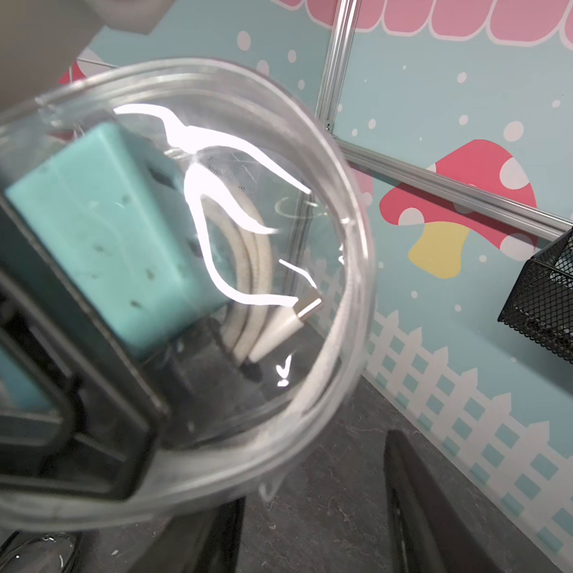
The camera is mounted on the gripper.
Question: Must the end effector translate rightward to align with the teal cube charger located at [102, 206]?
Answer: No.

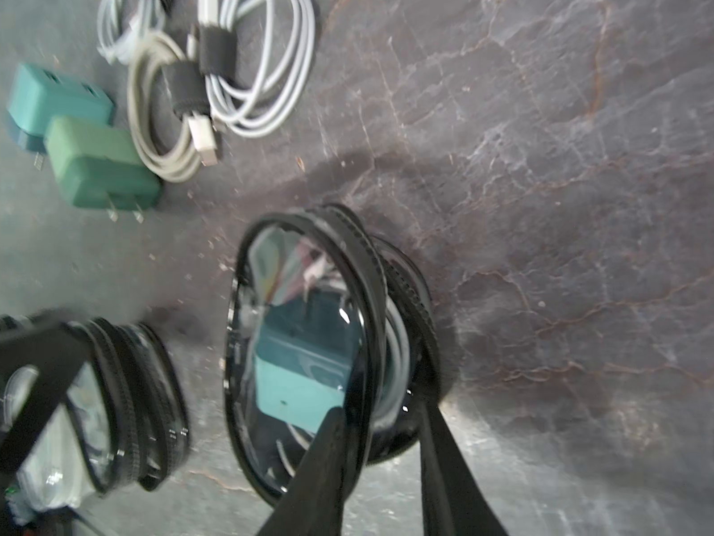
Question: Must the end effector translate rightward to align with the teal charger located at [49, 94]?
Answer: No.

